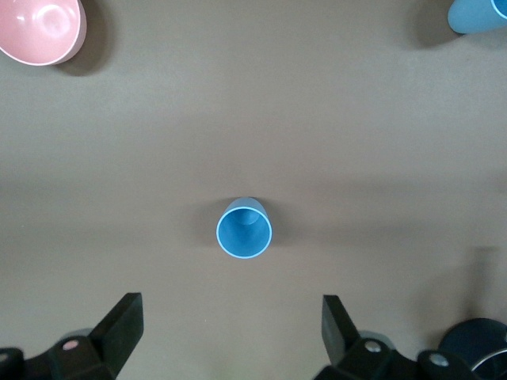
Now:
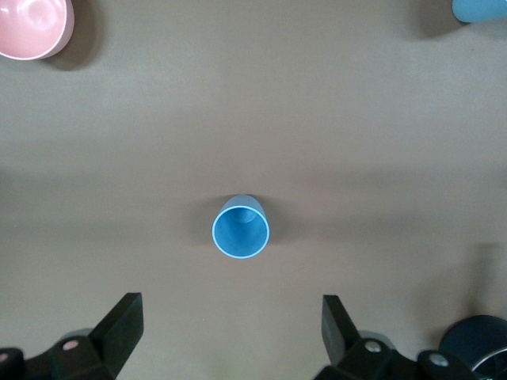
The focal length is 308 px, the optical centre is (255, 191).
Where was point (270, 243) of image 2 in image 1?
[272, 244]
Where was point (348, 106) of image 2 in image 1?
[348, 112]
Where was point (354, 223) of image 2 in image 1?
[354, 226]
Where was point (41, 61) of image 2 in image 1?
[53, 67]
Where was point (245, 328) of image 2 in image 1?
[247, 330]
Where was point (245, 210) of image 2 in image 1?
[248, 212]
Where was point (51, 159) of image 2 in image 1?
[60, 161]
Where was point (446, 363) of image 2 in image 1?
on the gripper
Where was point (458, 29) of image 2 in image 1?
[453, 40]
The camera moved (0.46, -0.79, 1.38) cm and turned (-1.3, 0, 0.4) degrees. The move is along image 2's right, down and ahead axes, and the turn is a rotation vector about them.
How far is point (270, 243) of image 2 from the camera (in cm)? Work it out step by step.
In image 1: (272, 244)
Lens distortion: small
With the camera's turn undone = (272, 244) rotated by (1.3, 0, -0.4) degrees = (272, 237)
Disparity in y = 237 - 243 = -6 px, too small to triangulate
Estimated depth ≈ 53.8 cm
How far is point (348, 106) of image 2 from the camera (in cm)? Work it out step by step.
In image 1: (348, 112)
Lens distortion: small
With the camera's turn undone = (348, 112) rotated by (1.3, 0, -0.4) degrees = (348, 104)
Disparity in y = 104 - 106 = -2 px, too small to triangulate
Estimated depth ≈ 47.7 cm
